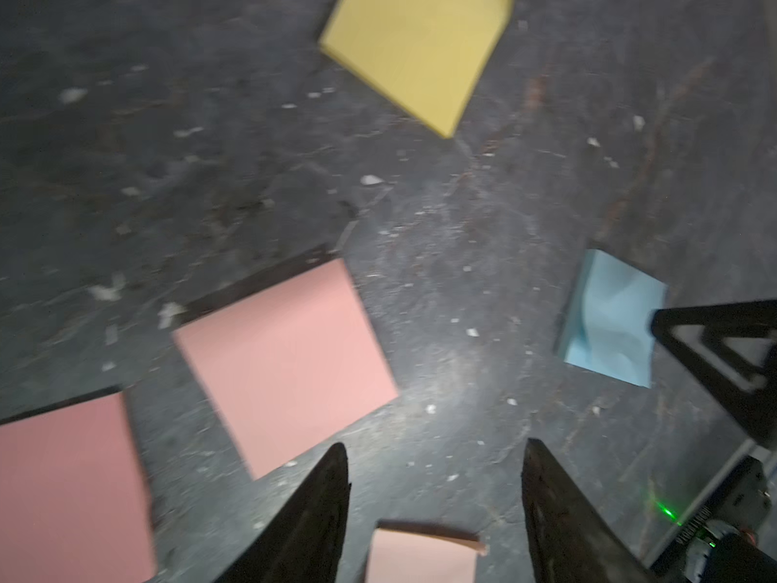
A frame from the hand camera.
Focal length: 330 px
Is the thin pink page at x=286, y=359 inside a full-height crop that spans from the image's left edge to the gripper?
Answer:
yes
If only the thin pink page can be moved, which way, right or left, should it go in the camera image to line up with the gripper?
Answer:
right
